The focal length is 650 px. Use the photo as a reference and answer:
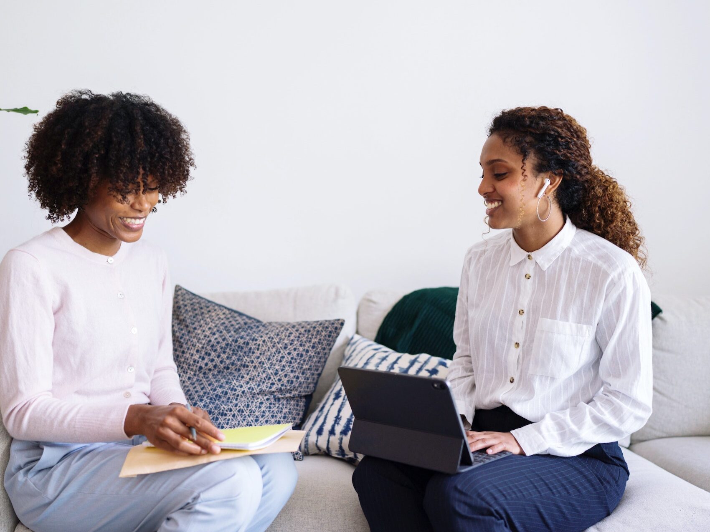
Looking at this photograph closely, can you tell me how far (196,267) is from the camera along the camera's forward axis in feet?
7.39

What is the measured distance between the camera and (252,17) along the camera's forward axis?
2206 millimetres

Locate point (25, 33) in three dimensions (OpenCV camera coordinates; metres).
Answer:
(-1.08, -0.76, 2.11)

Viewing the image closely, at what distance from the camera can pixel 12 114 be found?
212 centimetres

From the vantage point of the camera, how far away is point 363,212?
90.6 inches

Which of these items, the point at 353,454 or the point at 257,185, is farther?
the point at 257,185

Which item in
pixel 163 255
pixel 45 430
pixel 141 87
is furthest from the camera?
pixel 141 87

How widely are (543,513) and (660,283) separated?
58.3 inches

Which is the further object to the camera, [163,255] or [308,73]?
[308,73]

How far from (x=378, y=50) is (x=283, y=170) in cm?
53

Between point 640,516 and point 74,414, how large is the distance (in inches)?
44.0

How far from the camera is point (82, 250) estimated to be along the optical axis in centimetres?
138

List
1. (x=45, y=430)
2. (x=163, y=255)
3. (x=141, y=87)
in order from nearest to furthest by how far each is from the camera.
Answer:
(x=45, y=430) → (x=163, y=255) → (x=141, y=87)

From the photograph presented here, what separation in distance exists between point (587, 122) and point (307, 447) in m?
1.51

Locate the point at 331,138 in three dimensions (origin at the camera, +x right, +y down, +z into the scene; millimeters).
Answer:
(-81, -446, 2270)

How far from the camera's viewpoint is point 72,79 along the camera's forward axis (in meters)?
2.14

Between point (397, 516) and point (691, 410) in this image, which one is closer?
point (397, 516)

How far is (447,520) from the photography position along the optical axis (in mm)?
1158

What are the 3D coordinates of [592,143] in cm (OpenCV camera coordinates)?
(84, -43, 232)

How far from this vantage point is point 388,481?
51.2 inches

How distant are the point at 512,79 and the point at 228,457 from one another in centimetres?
172

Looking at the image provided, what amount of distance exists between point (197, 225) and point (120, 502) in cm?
118

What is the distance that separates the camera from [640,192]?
93.2 inches
